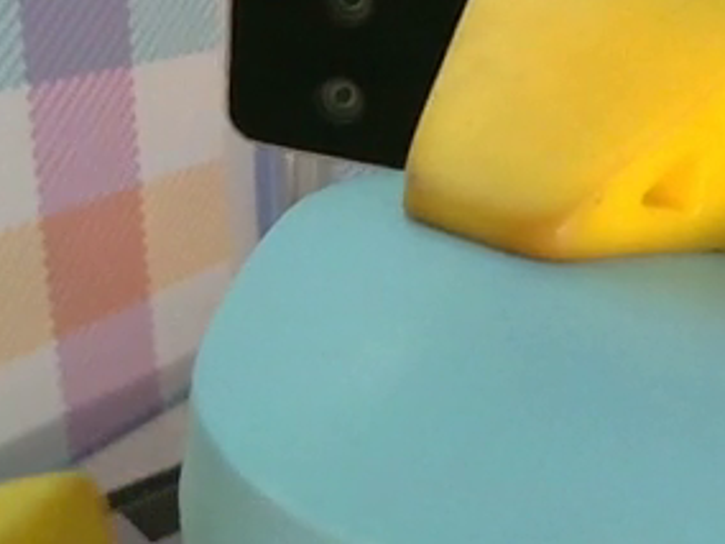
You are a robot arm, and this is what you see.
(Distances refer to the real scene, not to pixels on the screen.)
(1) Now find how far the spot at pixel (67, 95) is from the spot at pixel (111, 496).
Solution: I'd say 26.2 cm.
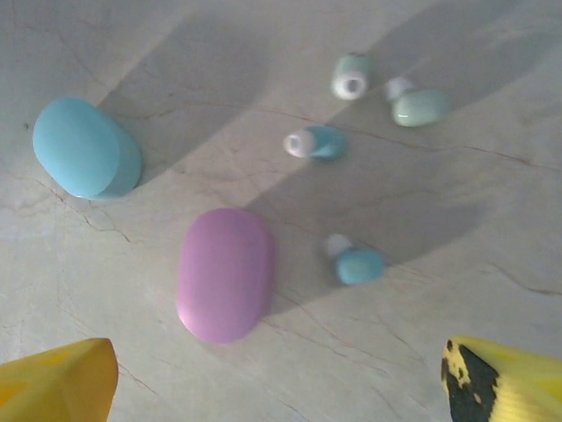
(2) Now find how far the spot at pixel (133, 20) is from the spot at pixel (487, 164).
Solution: I'd say 20.1 cm.
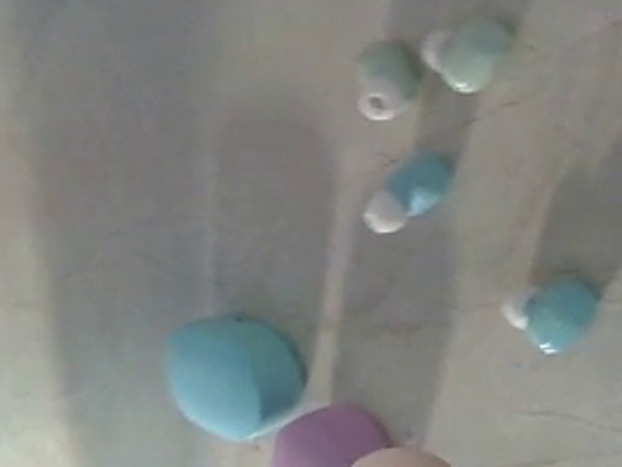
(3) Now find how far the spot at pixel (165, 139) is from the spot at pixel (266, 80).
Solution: I'd say 7.2 cm.
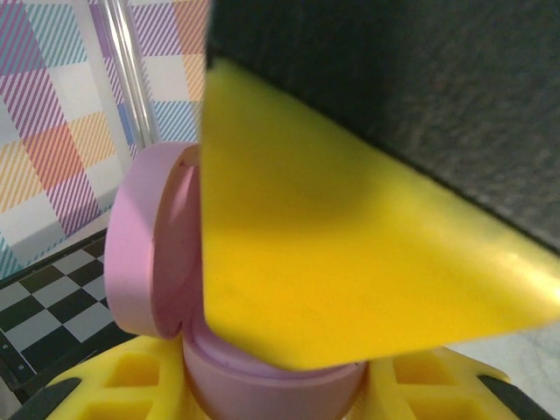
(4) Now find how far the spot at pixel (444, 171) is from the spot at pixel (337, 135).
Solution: I'd say 1.0 cm.
